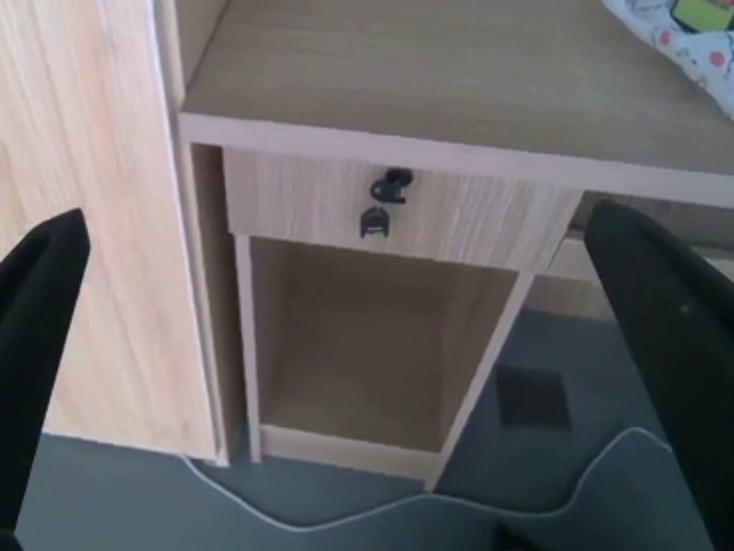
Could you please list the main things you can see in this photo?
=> I can see a desk with a drawer and an open compartment, a key in the drawer's lock, a pale cable on the floor, a patterned white item and two dark gripper fingers.
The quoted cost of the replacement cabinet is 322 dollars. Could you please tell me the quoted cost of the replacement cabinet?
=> 322 dollars
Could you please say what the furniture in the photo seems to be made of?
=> It seems to be made of light wood or wood-effect board.
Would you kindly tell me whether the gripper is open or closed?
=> It is open.
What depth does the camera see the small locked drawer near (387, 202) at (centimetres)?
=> 53.6
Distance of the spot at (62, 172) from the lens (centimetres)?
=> 53.4
